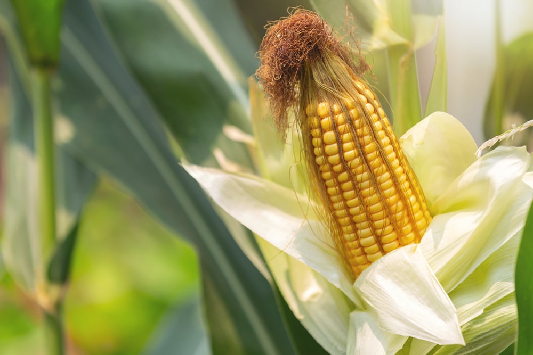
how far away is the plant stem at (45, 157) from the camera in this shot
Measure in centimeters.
Maybe 71.1 cm.

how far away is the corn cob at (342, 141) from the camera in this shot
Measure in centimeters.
Maybe 43.4 cm.

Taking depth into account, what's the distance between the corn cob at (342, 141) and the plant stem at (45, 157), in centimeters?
39.2 cm

